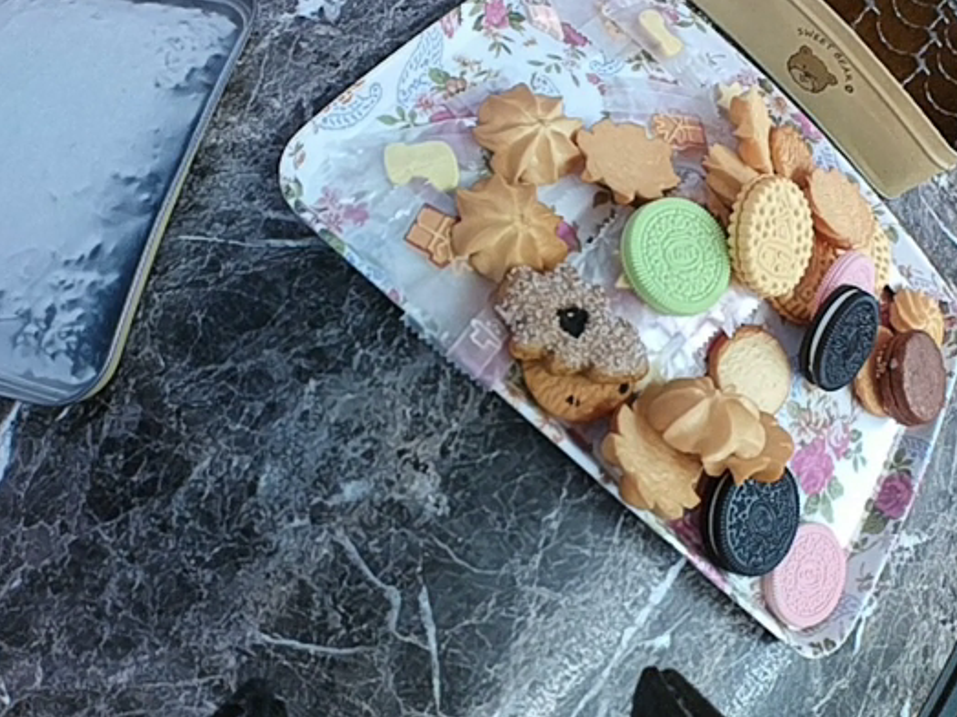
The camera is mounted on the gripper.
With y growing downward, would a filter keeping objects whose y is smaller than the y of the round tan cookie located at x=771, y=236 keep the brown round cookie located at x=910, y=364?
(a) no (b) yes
(a)
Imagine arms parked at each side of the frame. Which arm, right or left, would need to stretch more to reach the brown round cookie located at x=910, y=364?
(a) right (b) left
(b)
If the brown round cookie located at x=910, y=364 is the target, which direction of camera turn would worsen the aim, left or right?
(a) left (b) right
(a)
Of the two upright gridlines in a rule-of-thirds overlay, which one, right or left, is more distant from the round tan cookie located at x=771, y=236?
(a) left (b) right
(a)
